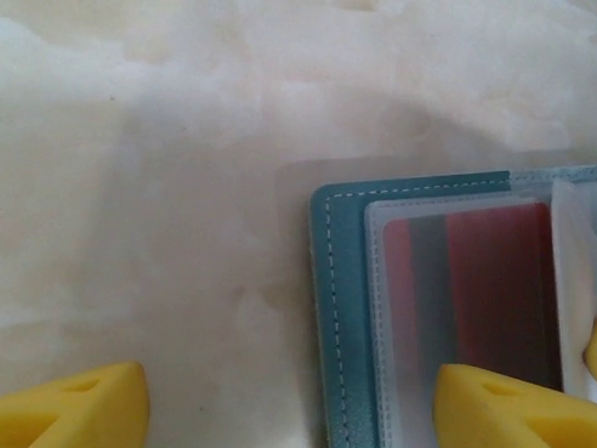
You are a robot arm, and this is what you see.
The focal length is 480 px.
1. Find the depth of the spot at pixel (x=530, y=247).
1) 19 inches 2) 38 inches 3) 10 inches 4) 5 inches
4
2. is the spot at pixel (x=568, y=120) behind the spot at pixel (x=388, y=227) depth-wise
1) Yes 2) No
1
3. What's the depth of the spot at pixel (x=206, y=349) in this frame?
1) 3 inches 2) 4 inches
2
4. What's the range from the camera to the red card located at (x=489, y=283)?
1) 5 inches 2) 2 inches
1
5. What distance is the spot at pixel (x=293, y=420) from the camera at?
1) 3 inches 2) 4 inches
2
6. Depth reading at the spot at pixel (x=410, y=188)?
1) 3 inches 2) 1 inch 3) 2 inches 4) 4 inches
4
